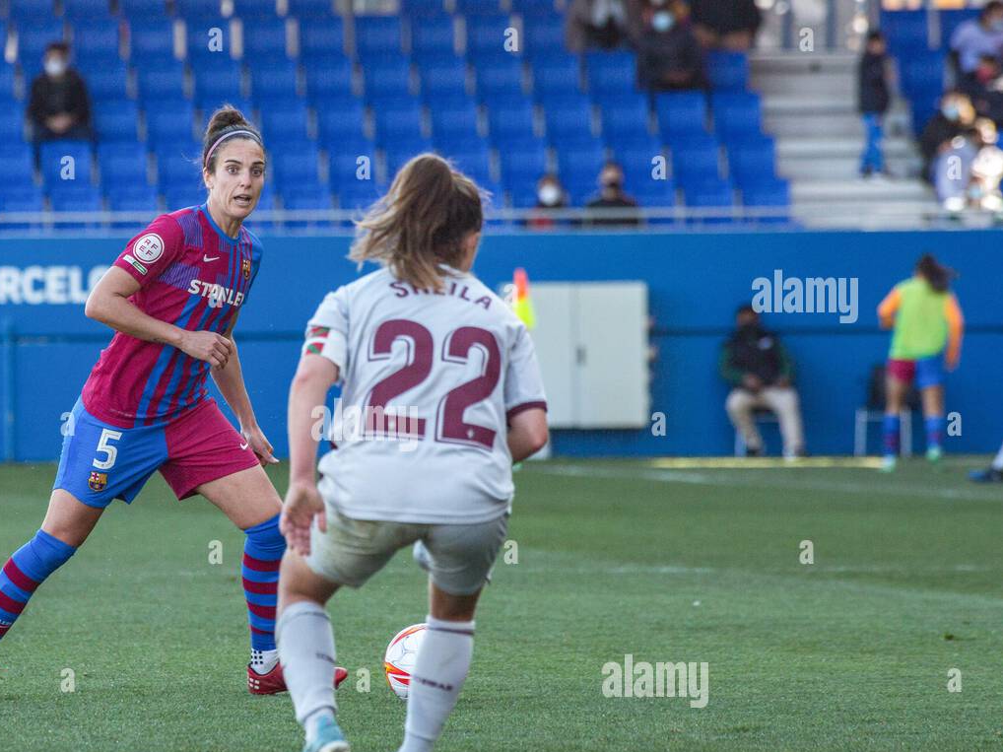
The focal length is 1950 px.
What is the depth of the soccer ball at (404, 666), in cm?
667.2
